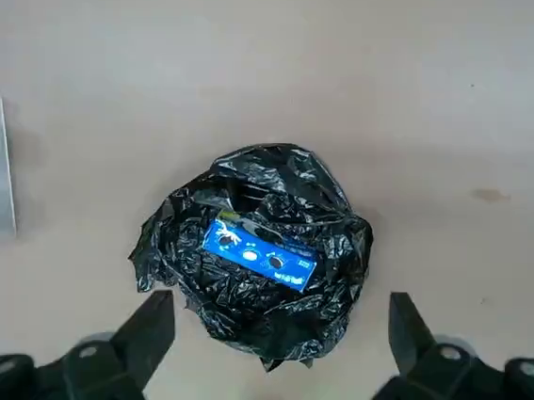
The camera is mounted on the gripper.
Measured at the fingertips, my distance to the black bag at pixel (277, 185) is 36.2 centimetres.
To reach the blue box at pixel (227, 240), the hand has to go left.
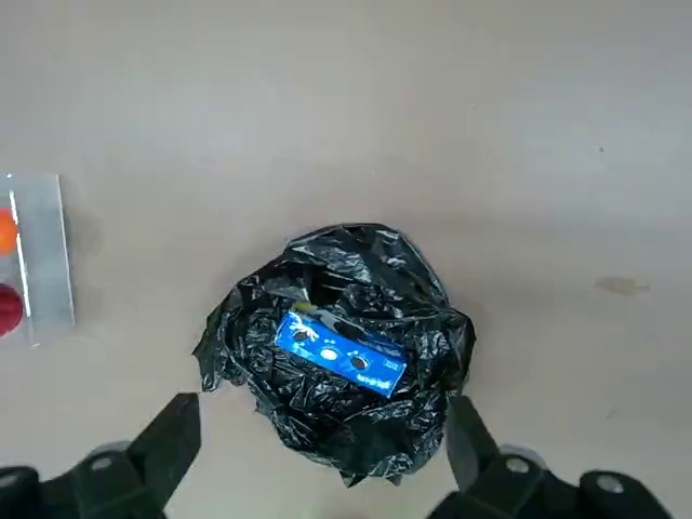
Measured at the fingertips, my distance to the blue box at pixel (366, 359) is 41.9 centimetres.
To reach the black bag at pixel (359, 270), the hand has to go right.
